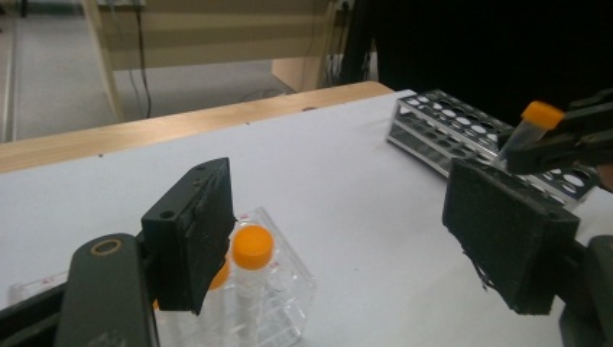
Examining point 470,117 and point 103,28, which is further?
point 103,28

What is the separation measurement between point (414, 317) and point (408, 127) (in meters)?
0.272

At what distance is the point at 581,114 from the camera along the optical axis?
21.5 centimetres

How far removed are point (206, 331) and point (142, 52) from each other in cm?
146.7

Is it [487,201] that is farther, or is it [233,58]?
[233,58]

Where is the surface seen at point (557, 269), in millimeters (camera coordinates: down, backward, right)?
(21, -68, 55)

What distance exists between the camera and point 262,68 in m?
2.455

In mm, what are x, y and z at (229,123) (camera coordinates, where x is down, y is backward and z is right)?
(-82, -514, -126)

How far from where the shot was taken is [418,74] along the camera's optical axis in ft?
4.490

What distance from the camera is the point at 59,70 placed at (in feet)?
6.635

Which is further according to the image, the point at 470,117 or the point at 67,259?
the point at 470,117

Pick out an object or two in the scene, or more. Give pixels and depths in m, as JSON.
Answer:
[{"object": "metal rack", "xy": [448, 130], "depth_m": 0.404}]

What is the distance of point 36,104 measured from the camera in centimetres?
167.8

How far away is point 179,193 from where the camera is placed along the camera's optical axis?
0.252 feet

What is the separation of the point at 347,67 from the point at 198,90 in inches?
38.98

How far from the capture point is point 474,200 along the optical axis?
0.088 m

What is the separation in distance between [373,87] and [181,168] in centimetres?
50.2

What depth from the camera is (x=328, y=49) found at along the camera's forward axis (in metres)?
1.818
